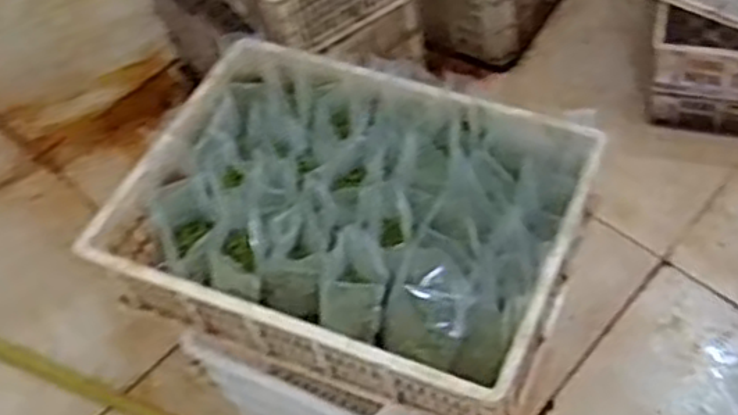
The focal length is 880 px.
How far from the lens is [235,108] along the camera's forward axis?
4.366ft

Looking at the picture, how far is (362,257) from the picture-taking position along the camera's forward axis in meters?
1.158

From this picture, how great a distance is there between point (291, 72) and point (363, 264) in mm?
369

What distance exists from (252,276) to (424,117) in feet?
1.078

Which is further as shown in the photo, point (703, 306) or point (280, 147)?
point (703, 306)

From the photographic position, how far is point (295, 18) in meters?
1.525

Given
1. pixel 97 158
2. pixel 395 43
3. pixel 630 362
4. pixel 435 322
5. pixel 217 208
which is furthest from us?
pixel 97 158

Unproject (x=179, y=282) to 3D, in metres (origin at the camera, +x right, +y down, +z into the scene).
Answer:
(-0.243, 0.096, 1.224)

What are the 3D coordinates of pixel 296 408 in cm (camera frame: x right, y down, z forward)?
(-10.1, 29.5, 135.5)

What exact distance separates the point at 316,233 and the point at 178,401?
0.623 meters

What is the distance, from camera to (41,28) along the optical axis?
2.193 m

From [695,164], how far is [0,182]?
1445mm

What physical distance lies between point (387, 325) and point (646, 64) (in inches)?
41.58

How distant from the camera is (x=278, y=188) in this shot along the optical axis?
1.242 m

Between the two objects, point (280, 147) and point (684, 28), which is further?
point (684, 28)

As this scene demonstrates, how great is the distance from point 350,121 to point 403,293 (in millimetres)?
300

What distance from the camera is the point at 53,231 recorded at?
1906 millimetres

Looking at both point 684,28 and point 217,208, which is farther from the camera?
point 684,28

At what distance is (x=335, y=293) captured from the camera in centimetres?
116.3

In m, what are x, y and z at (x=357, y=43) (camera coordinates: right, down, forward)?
(-0.019, -0.311, 1.669)

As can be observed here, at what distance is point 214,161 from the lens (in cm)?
129.1

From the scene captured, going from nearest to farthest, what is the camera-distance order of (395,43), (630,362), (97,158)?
1. (630,362)
2. (395,43)
3. (97,158)

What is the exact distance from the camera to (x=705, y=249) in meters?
1.612
